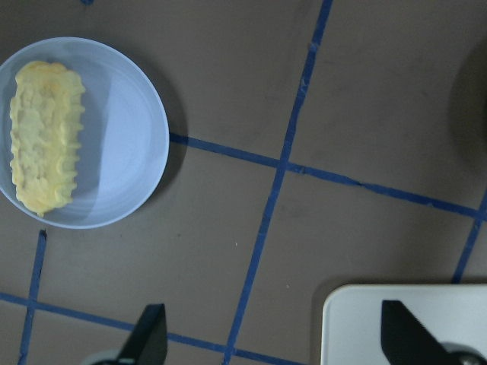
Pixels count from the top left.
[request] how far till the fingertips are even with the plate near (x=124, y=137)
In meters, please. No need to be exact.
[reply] about 0.24 meters
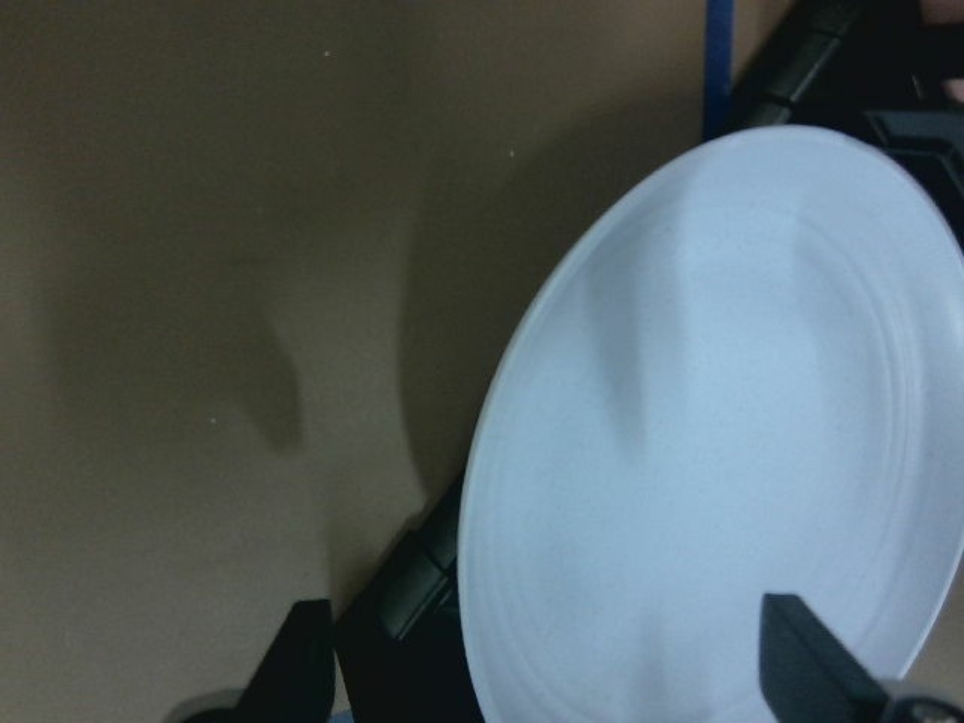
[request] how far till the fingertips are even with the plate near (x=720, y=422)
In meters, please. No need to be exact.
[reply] about 0.06 meters
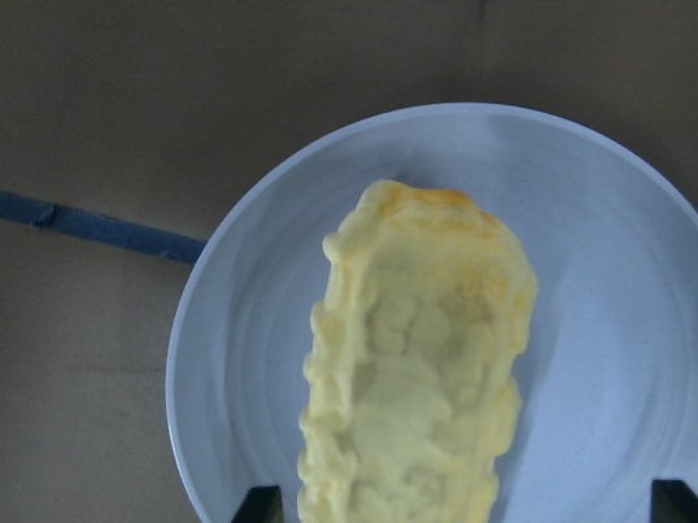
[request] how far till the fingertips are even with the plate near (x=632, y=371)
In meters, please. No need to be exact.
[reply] about 0.07 meters
